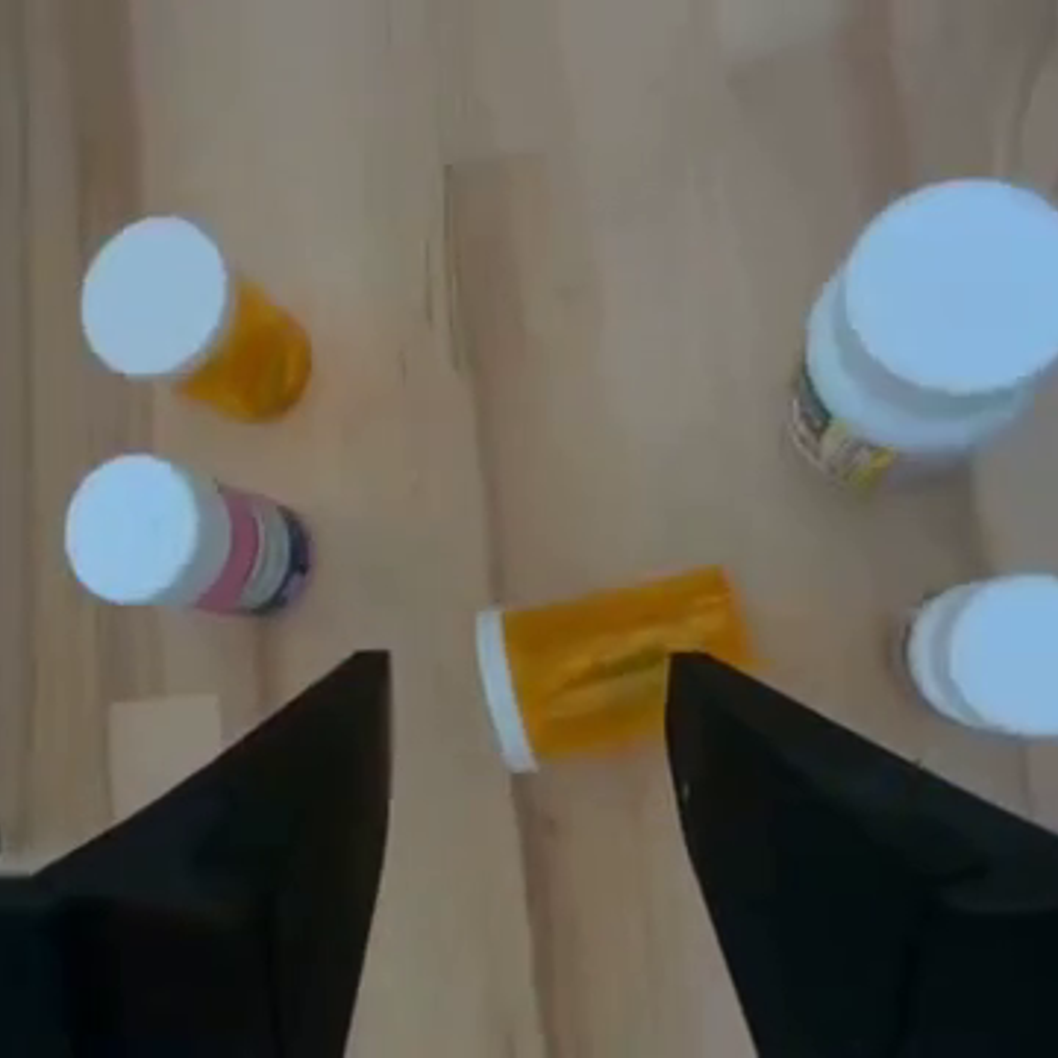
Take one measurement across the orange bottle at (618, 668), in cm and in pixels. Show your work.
Physical size ~ 6.9 cm
Edges: (485, 696), (747, 643)
Apparent size = sqrt((747 - 485)**2 + (696 - 643)**2) = 267 px
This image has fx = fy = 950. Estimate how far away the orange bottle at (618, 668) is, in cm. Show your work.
Distance from the camera = focal length * physical size / apparent size = 950 * 6.9 / 267 = 24.6 cm
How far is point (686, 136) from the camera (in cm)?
30.3
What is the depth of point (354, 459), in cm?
31.4
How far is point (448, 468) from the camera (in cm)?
30.6
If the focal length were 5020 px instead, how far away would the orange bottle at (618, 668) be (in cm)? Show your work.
Distance from the camera = focal length * physical size / apparent size = 5020 * 6.9 / 267 = 129.7 cm
